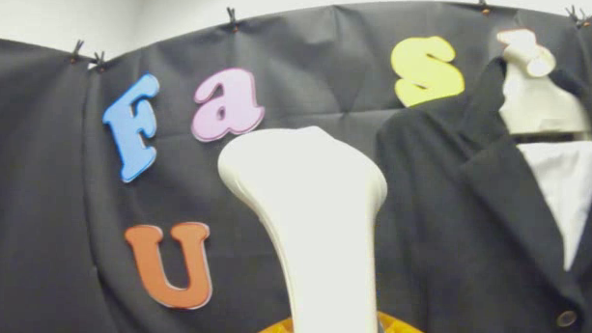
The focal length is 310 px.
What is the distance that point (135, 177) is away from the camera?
2.810 ft

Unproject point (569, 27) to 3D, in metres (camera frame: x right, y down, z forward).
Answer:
(0.924, -0.620, 0.657)

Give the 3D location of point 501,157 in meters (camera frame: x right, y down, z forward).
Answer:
(0.203, -0.014, 0.262)

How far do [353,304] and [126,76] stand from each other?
1184mm

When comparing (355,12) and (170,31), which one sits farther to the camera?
(170,31)

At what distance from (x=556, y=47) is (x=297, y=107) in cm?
87.3

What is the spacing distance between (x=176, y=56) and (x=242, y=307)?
35.38 inches

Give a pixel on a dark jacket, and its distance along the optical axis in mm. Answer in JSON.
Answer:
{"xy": [490, 246], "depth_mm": 246}

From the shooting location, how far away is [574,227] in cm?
22.8

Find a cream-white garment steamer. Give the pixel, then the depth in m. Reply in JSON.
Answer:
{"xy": [320, 275], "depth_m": 0.106}

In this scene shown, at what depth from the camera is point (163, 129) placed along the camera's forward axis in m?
0.863

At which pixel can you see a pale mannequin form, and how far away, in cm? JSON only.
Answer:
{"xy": [536, 93], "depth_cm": 29.1}

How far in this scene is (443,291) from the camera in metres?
0.252

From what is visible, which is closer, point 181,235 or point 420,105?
point 420,105

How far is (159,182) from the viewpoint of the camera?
0.829 m

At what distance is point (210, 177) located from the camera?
31.32 inches

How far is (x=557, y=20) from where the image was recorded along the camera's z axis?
26.55 inches

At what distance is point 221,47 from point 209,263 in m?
0.717

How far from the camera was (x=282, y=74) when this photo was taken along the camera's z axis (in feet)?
2.635

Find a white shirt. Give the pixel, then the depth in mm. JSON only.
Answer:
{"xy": [565, 194], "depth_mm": 243}

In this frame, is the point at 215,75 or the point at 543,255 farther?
the point at 215,75
